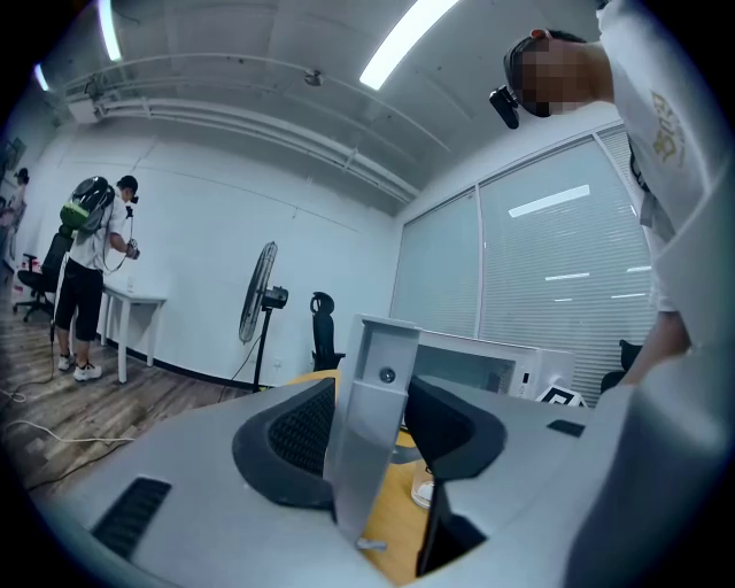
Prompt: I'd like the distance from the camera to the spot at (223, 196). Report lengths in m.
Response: 1.45

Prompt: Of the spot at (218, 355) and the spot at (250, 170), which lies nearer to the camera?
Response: spot at (218, 355)

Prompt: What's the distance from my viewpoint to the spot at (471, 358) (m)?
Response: 0.36

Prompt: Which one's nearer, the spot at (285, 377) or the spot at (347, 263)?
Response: spot at (285, 377)

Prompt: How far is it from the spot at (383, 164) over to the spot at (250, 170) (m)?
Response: 1.78

